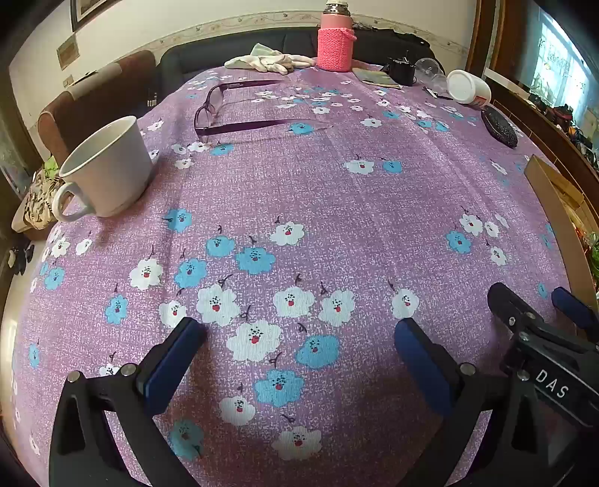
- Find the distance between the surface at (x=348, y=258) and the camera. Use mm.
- 136 mm
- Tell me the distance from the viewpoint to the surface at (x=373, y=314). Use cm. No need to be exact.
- 12 cm
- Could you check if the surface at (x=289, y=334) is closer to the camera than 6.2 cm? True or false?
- false
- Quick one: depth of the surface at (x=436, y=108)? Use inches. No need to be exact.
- 12 in
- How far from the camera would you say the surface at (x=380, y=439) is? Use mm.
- 78 mm
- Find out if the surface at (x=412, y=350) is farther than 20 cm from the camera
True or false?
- false
